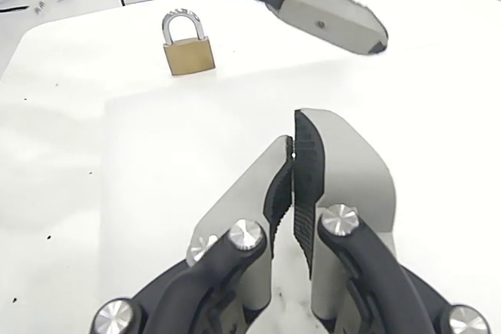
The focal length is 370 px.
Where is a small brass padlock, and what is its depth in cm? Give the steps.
Pixel: (190, 56)
Opposite edges: (163, 46), (205, 36)
Size in the image = sqrt((205 - 163)^2 + (46 - 36)^2) = 43 px
Real size ≈ 4.1 cm
Depth = focal length * real size / size in the image = 370 * 4.1 / 43 = 35.3 cm
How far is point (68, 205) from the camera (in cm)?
24.1
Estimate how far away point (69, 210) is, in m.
0.237
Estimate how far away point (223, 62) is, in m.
0.379
